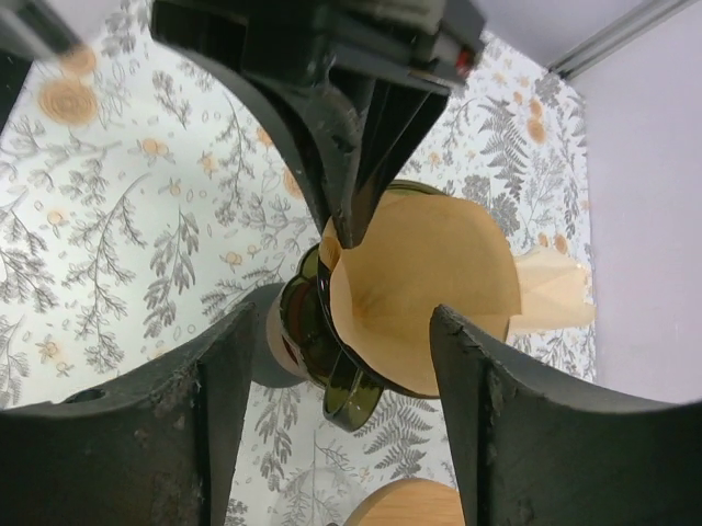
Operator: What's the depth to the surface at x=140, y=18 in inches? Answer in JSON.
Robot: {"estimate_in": 14.9}
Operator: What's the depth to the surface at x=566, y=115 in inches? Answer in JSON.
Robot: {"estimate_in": 27.4}
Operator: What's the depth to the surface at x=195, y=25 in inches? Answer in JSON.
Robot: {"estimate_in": 4.0}
